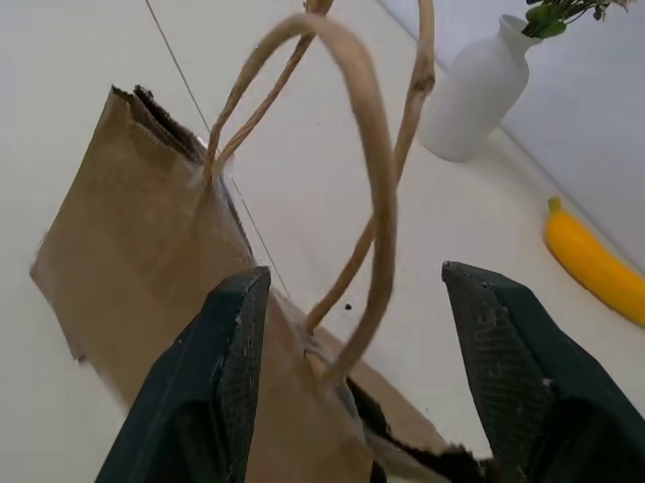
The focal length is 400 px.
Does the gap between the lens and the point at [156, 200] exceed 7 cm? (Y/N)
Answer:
Y
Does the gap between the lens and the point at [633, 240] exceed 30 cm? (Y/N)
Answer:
Y
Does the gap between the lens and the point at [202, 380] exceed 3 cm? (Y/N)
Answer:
Y
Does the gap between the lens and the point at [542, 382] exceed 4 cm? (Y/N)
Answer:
Y
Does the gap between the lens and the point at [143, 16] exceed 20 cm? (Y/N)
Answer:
Y
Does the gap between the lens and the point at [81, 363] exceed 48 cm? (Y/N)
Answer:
N
